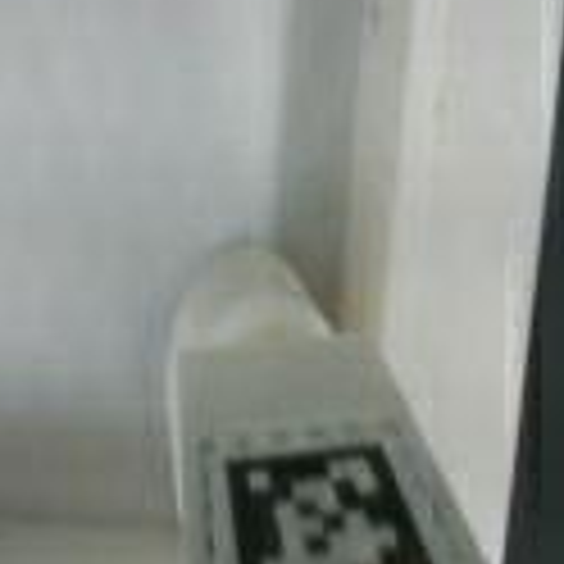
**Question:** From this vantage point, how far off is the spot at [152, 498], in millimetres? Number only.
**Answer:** 149

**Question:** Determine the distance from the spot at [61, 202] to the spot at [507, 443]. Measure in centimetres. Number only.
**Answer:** 8.8

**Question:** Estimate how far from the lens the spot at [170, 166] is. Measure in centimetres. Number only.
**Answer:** 14.3

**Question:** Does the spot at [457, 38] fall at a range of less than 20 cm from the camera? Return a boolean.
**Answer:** True

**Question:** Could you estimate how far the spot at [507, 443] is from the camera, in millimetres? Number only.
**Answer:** 136

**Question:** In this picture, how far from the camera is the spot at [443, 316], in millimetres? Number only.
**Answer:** 131

